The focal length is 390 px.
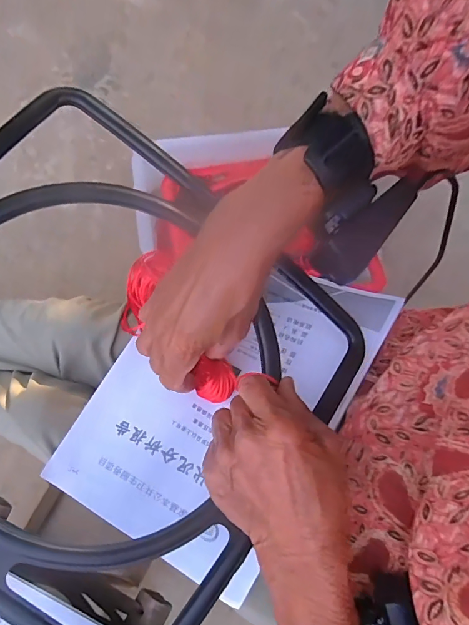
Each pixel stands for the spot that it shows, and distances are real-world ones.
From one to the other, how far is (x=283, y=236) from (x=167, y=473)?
21.8 cm

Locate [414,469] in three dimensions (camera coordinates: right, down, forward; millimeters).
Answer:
(119, 118, 279)

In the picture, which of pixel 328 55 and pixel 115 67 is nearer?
pixel 115 67

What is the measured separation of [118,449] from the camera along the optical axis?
1.071 ft

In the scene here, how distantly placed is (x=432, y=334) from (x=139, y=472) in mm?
252

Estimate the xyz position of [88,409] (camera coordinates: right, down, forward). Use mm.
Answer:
(-148, 105, 349)

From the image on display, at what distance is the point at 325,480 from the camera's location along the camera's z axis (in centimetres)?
23.0

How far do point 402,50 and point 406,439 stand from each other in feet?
0.760

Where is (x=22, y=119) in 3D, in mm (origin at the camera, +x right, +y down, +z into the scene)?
(-164, -134, 299)

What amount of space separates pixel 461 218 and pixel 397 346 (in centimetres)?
67.1

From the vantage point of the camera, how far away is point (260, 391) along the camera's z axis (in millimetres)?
253

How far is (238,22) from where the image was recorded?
1.119m

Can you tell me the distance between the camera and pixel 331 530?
22.4 centimetres

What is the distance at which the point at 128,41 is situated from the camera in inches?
39.95

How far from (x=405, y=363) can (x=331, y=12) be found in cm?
110.5

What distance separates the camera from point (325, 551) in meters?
0.218

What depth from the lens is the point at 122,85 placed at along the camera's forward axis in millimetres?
969

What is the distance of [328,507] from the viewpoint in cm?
22.7

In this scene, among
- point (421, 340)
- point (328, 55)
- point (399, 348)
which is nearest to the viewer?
point (421, 340)

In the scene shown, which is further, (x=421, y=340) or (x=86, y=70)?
(x=86, y=70)

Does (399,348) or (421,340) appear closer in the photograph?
(421,340)

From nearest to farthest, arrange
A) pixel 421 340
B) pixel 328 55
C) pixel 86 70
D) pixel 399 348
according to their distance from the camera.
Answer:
pixel 421 340 < pixel 399 348 < pixel 86 70 < pixel 328 55

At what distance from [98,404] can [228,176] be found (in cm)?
60.8
